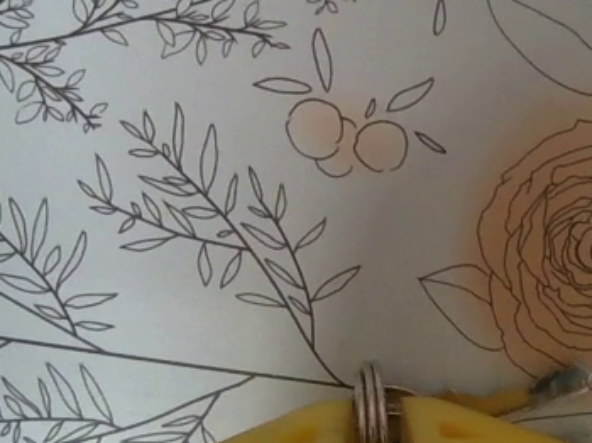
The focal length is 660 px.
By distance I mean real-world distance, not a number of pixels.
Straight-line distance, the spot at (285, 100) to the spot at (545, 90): 4.0 cm.
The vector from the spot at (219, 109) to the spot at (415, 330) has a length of 4.6 cm.
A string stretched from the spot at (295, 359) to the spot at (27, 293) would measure 4.4 cm.
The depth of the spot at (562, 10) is 9.4 cm.
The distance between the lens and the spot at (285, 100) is 10.3 cm.
